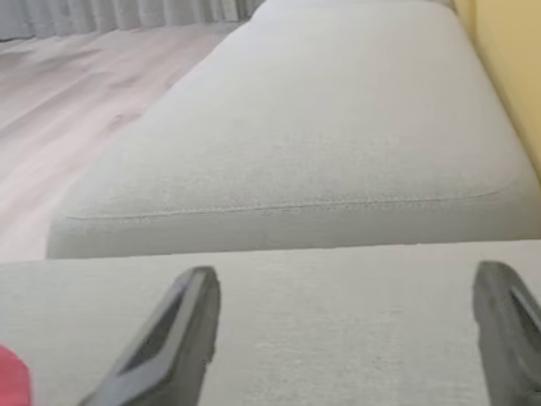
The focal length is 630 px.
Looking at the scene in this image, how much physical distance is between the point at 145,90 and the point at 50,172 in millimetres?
804

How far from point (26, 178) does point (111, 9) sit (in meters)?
2.448

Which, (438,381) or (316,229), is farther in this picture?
(316,229)

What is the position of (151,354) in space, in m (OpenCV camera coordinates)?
(-0.017, 0.021, 0.090)

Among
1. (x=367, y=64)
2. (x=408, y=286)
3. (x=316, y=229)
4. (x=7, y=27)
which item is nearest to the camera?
(x=408, y=286)

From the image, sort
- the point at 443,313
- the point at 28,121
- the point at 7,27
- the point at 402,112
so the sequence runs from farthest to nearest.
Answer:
the point at 7,27, the point at 28,121, the point at 402,112, the point at 443,313

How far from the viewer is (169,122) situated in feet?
2.872

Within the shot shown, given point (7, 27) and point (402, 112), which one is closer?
point (402, 112)

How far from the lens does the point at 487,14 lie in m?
1.172

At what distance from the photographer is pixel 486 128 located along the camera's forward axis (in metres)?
0.748

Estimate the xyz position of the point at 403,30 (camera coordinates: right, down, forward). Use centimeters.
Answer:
(26.6, -34.5, 125.3)

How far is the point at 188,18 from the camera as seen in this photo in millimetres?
3936

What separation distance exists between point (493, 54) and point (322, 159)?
0.579m

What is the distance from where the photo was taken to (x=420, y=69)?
3.188 ft

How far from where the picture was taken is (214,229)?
26.64 inches

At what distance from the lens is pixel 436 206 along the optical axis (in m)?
0.632

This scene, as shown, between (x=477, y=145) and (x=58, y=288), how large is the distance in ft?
1.536

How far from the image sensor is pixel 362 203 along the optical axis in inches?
25.42

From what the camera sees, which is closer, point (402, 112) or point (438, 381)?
point (438, 381)

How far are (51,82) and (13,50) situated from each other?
3.500 feet

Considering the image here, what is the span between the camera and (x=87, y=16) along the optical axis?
405.6 centimetres

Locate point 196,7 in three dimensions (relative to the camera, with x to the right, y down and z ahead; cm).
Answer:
(-43.7, -117.1, 389.7)

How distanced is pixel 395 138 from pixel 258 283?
0.334 meters
